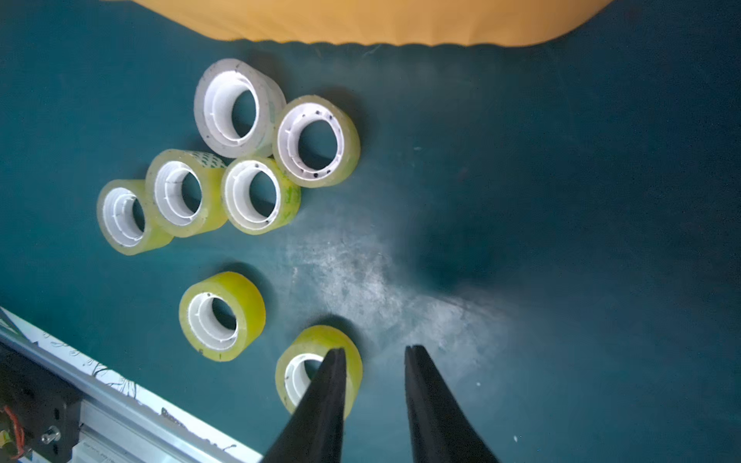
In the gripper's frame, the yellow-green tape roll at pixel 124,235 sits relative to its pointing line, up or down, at 0.6 cm up.
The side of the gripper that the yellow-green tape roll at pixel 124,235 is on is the left.
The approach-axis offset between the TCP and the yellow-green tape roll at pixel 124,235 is 8.6 cm.
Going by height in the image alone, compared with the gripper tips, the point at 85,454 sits lower.
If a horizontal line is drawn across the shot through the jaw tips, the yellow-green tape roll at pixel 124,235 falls above it.
